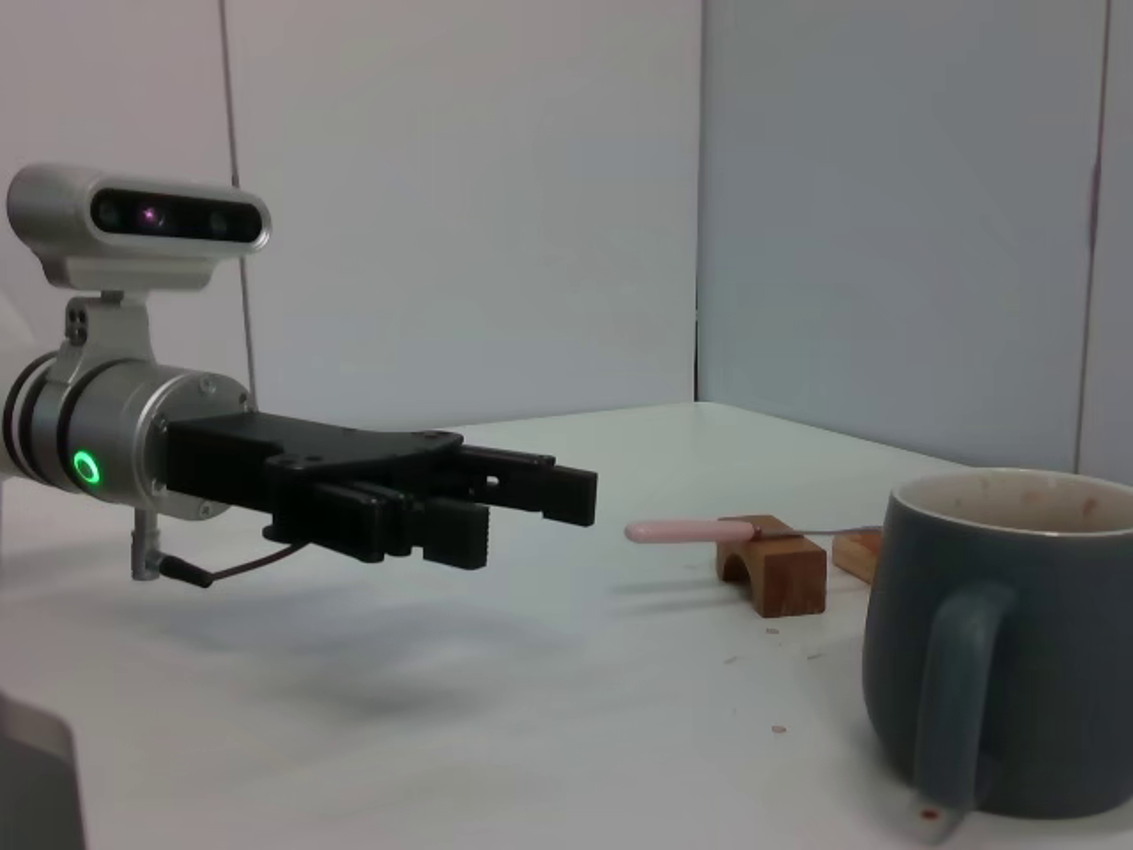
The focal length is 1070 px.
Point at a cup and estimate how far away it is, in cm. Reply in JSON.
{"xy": [1004, 645], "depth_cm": 30.2}
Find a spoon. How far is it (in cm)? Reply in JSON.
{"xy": [709, 528], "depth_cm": 47.7}
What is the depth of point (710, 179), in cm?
95.1
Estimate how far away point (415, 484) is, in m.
0.383
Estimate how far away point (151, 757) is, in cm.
35.5
